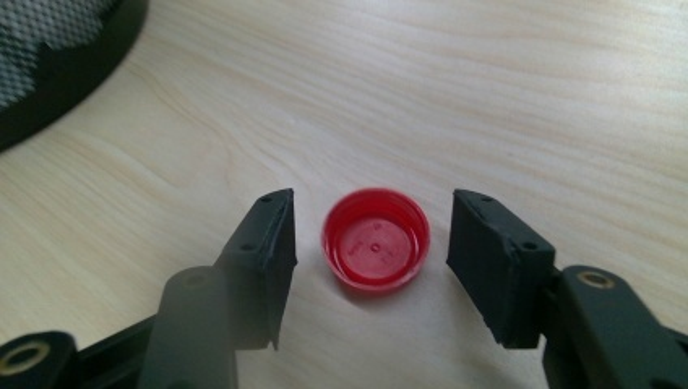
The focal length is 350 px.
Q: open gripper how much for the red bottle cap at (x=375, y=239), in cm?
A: I'd say 2.9 cm.
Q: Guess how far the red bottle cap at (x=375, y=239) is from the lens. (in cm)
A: Looks like 10.0 cm.
